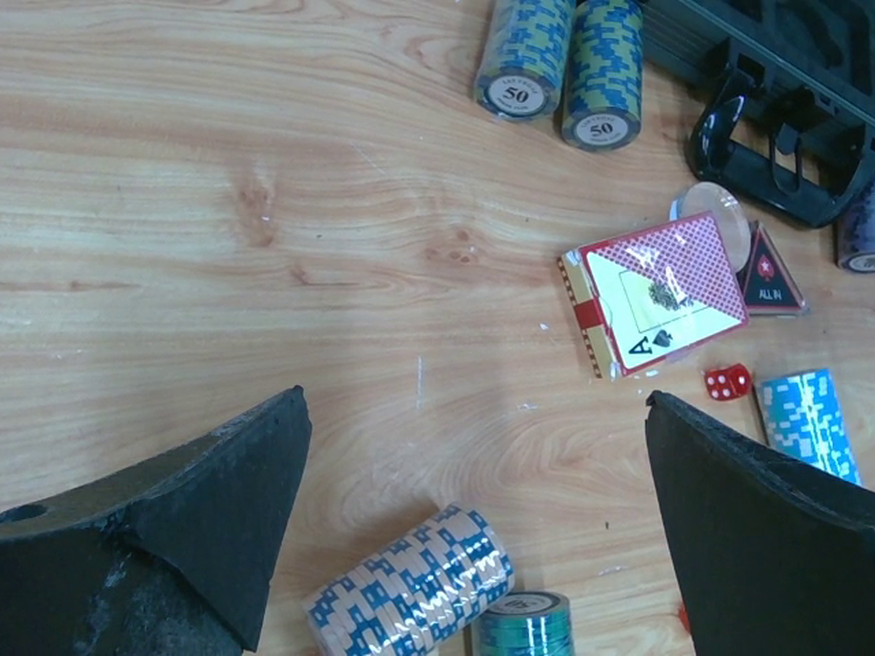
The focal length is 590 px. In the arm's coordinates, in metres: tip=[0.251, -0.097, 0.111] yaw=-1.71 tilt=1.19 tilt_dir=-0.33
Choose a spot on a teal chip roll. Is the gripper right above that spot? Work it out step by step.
Teal chip roll: at (525, 51)
Where the gripper would land: (365, 433)
Error right in the image ≈ 0.051 m
Error up in the image ≈ 0.171 m
Image right, in the arm's axes = (cos(yaw), sin(yaw)) = (cos(-1.71), sin(-1.71)) = (-0.139, -0.990)
Image up, in the arm's axes = (-sin(yaw), cos(yaw)) = (0.990, -0.139)
Move = error right × image right + error up × image up = 0.051 × (-0.139, -0.990) + 0.171 × (0.990, -0.139) = (0.162, -0.074) m
New position = tip + move = (0.251, -0.097) + (0.162, -0.074) = (0.413, -0.171) m
Length of the move = √(0.162² + (-0.074)²) = 0.178 m
Lined up (within 0.02 m)? 0.178 ≥ 0.02, so no
